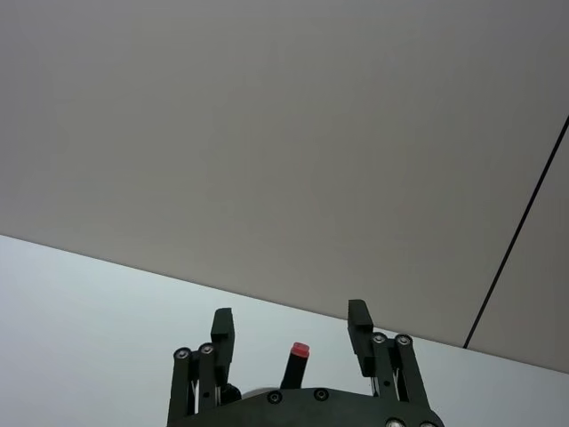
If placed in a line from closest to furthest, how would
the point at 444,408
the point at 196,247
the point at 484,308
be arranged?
the point at 444,408 → the point at 484,308 → the point at 196,247

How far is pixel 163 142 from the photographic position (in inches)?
18.14

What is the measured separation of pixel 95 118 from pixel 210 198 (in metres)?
0.188

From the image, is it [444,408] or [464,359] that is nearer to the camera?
[444,408]

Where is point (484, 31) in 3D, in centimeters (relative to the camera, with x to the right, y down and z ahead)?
(19.1, -17.2, 32.8)

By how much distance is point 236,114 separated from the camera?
42.0cm

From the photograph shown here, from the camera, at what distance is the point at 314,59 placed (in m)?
0.374

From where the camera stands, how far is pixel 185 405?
0.121 meters

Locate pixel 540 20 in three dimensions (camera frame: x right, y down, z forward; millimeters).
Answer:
(234, -175, 314)

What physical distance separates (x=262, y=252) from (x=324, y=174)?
147 mm

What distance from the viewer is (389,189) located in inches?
16.34

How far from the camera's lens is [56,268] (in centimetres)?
54.6

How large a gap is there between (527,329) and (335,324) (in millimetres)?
247

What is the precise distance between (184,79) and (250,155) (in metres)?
0.119

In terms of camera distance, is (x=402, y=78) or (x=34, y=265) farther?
(x=34, y=265)

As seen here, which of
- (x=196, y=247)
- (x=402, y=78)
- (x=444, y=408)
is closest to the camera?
(x=402, y=78)

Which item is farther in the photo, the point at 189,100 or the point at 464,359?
the point at 464,359

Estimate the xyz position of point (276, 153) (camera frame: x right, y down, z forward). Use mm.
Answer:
(-6, -74, 430)

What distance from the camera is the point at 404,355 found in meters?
0.137

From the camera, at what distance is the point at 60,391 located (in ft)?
1.235

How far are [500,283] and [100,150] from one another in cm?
55.9

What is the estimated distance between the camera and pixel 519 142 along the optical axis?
36.0 cm

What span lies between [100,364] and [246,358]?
0.173 meters
